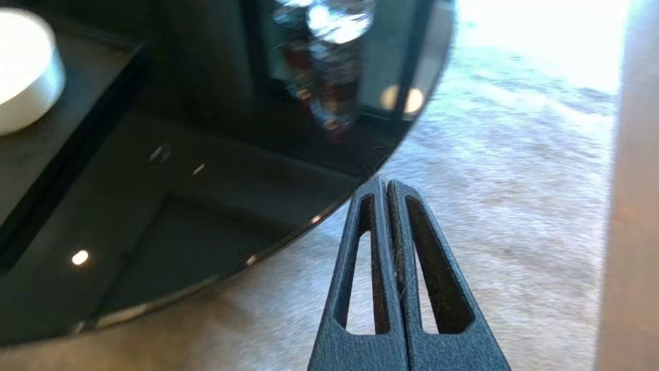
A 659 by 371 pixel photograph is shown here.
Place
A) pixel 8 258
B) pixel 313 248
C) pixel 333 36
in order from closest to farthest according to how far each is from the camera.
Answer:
pixel 8 258 → pixel 333 36 → pixel 313 248

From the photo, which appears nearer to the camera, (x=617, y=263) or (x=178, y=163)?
(x=178, y=163)

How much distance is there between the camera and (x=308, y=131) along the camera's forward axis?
442 mm

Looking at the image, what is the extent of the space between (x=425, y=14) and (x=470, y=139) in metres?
0.51

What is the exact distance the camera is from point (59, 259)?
0.37 m

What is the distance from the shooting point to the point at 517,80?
3.528 feet

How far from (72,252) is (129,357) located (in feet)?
1.49

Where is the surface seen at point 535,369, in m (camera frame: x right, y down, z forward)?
(0.354, 0.317, 0.747)

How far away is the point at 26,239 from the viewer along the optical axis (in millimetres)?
380

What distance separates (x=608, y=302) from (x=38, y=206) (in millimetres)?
906

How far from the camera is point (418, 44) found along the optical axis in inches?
19.99

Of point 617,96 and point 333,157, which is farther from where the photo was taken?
point 617,96

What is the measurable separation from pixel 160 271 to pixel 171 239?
0.094 feet

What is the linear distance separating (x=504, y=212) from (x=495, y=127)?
21.1 centimetres

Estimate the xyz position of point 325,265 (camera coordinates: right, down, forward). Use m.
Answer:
(-0.008, 0.148, 0.832)

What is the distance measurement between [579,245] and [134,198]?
32.44 inches

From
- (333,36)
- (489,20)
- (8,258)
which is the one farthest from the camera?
(489,20)

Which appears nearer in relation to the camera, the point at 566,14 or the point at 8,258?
the point at 8,258

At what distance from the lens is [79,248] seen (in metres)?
0.38

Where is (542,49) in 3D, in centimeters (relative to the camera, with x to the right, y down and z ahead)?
(53.1, -33.8, 112.6)

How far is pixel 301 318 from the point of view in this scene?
2.577 ft

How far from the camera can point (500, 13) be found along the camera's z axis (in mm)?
1184

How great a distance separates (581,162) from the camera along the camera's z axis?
3.177 ft
